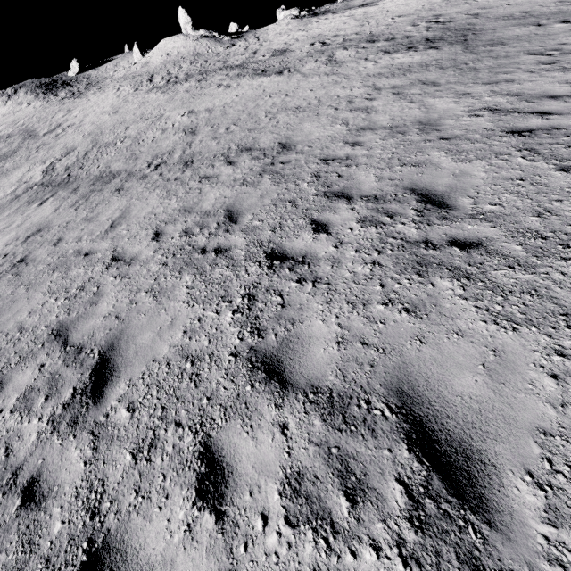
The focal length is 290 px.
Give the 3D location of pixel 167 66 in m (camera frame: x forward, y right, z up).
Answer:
(35.22, -14.58, 27.02)

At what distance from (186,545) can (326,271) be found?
335 cm

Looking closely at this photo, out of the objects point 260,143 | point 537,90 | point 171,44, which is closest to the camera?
point 537,90

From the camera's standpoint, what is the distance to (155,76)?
33531 mm

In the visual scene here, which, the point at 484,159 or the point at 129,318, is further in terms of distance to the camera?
the point at 484,159

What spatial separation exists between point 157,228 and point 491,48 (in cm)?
1421

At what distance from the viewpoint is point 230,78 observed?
67.9 feet

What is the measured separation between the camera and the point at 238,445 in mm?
2732

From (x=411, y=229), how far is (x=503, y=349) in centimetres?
231

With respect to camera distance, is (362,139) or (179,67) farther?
(179,67)

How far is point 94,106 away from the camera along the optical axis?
1211 inches

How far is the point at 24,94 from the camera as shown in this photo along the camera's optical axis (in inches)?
1988

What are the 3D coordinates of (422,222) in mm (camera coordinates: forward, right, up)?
(4562, 2189, 1005)

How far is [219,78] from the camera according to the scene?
72.3ft

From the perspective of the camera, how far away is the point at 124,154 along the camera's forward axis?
1488 centimetres

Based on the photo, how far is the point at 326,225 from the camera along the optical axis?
17.3ft

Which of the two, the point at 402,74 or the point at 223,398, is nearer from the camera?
the point at 223,398

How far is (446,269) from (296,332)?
2.09 m

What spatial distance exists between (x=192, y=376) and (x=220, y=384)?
435 mm

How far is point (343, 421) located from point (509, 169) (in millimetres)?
5267

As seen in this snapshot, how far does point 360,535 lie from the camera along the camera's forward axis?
203 cm

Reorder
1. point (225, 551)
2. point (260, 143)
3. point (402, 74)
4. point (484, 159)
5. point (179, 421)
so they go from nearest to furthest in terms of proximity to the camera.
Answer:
point (225, 551) < point (179, 421) < point (484, 159) < point (260, 143) < point (402, 74)

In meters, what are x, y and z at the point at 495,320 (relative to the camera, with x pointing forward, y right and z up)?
(2.97, 2.19, -0.37)
